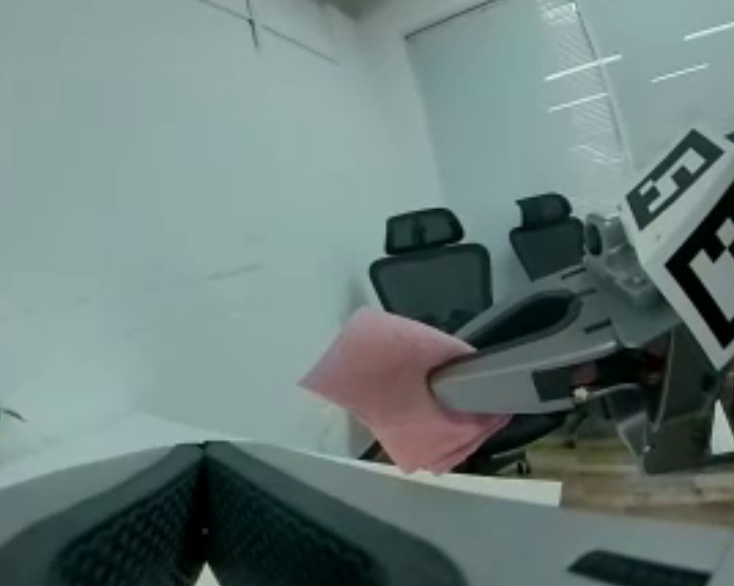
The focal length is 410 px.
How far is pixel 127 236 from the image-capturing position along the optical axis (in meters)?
0.975

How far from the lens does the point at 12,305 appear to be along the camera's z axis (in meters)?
0.671

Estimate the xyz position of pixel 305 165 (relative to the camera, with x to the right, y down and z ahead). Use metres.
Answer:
(-0.263, -0.592, 1.888)

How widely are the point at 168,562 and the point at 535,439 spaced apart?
5.322 ft

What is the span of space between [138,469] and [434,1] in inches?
132.52

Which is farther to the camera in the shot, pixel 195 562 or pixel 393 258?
pixel 393 258

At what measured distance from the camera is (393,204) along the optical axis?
2.882 m

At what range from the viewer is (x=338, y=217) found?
83.58 inches

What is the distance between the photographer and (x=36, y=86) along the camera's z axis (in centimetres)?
73.0

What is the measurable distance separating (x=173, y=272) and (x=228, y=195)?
39.6 cm

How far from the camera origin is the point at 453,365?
247 mm

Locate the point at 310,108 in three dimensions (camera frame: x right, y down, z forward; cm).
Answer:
(-24.2, -94.7, 202.8)

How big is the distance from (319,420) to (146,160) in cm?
127.2

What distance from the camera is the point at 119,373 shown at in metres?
0.919

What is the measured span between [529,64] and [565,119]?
41.3 cm

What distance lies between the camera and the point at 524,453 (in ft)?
6.700

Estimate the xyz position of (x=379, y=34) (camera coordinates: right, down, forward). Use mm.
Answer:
(207, -1872, 2839)

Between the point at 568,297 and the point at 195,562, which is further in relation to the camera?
the point at 568,297

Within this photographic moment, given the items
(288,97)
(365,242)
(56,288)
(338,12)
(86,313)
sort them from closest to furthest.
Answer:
(56,288)
(86,313)
(288,97)
(365,242)
(338,12)

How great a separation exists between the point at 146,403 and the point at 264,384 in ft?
1.697

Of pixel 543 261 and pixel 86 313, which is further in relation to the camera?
pixel 543 261

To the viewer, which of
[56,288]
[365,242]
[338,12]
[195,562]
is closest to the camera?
[195,562]

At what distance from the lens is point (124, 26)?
0.997 metres
